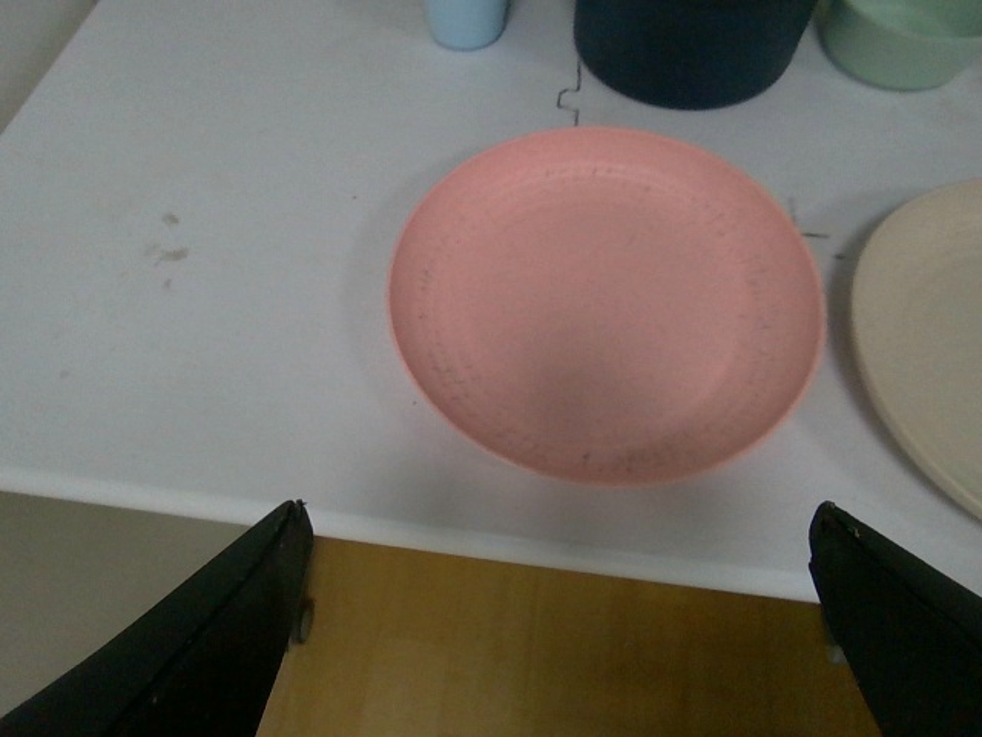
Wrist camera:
* **the pink plate at (606, 300) side-to-side offset relative to the gripper (mm; positive means left):** -57
* **the beige plate at (936, 353) offset left or right of the gripper (mm; use signs: + is left):** -224
* **the beige plate at (936, 353) forward distance from tips along the tool axis (mm):** 202
